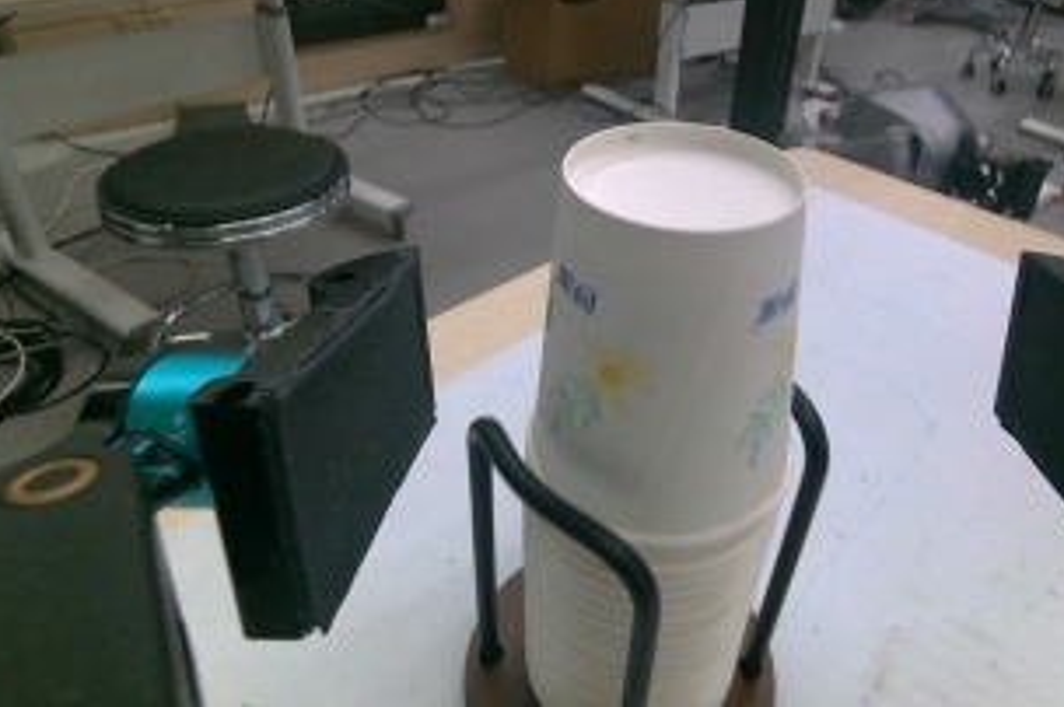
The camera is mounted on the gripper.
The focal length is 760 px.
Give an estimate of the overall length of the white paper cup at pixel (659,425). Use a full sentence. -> A ruler laid along the white paper cup at pixel (659,425) would read about 9.8cm.
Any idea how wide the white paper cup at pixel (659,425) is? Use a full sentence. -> The width across the white paper cup at pixel (659,425) works out to 5.5cm.
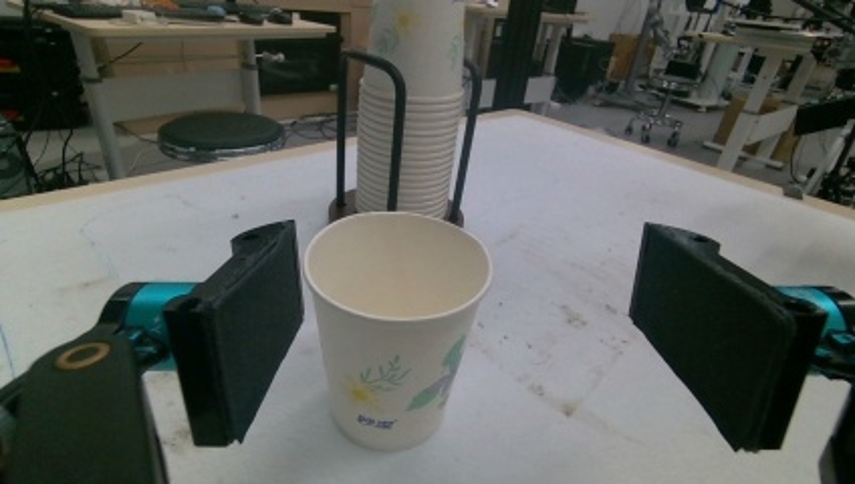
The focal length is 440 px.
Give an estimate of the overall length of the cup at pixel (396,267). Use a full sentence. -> A ruler laid along the cup at pixel (396,267) would read about 9.7cm.
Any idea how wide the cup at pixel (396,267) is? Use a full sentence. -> The width across the cup at pixel (396,267) works out to 5.9cm.
